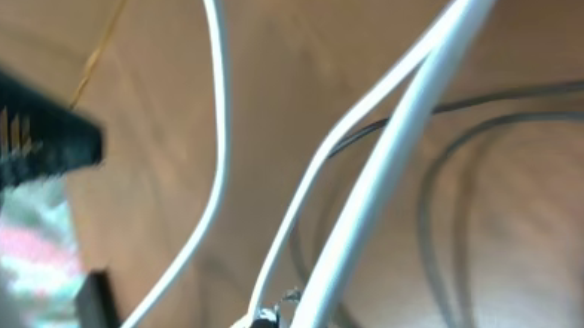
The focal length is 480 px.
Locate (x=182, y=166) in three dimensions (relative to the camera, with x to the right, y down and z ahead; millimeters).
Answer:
(-123, 4, 537)

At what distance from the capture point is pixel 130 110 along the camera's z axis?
67.1 centimetres

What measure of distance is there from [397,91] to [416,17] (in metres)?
0.055

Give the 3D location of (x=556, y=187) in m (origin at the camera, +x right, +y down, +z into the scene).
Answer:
(0.138, 0.013, 0.255)

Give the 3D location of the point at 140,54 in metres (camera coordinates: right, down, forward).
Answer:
(-0.215, -0.156, 0.684)

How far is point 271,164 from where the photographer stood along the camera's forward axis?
1.402 ft

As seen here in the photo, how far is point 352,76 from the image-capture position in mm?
378

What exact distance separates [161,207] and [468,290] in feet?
1.229

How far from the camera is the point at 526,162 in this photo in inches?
10.61

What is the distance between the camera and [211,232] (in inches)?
18.50

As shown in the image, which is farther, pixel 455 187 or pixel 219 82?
pixel 219 82

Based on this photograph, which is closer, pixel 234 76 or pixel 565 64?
pixel 565 64

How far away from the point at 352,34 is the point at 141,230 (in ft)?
1.140

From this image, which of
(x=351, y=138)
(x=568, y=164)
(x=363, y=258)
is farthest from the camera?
(x=351, y=138)

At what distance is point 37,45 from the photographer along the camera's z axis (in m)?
0.765

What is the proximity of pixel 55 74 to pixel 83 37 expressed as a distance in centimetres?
8.2

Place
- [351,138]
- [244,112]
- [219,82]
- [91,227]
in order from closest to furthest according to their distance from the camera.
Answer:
[351,138] → [244,112] → [219,82] → [91,227]

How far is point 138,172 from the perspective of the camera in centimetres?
61.2

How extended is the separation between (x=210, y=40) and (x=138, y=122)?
0.170 meters

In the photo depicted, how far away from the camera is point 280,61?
44.8 centimetres

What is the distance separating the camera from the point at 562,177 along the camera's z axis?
0.255 m

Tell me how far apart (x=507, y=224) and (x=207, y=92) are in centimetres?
35.6

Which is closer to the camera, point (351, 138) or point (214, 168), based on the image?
point (351, 138)
